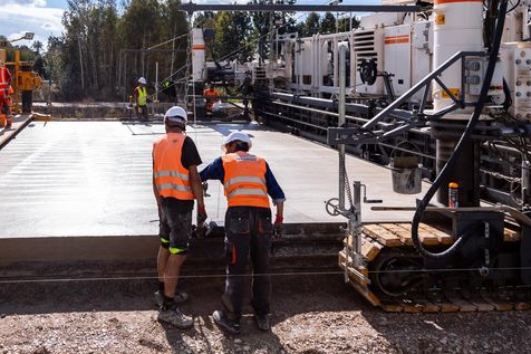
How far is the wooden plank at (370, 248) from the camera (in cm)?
558.2
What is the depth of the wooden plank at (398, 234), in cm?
591.8
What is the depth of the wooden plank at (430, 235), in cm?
572.7
